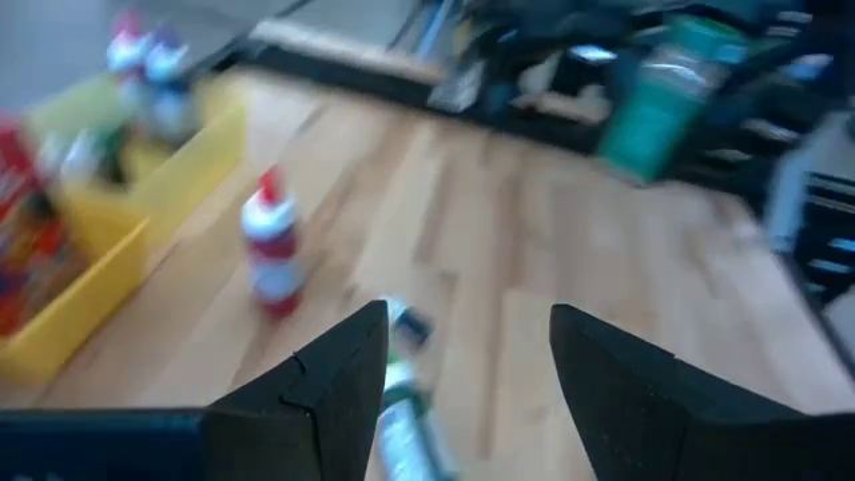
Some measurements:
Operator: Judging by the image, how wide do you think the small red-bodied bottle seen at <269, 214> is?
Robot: Somewhere near 3.1 centimetres.
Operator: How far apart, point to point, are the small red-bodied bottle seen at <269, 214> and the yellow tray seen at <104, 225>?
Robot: About 13.1 centimetres.
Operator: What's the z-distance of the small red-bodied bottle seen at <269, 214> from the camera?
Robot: Estimated at 26.2 centimetres.
